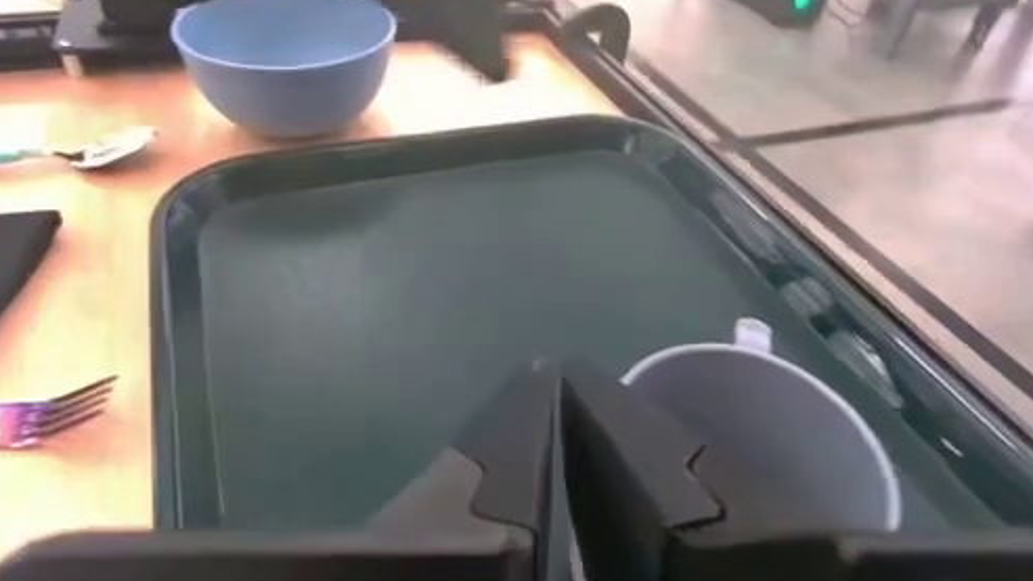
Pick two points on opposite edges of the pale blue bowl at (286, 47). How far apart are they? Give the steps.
Actual span ≈ 12.7 cm
Edge pixels: (185, 61), (386, 61)
Apparent span = 386 - 185 = 201 px
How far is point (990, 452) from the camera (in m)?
0.306
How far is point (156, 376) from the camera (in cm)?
30.1
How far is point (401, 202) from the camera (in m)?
0.436
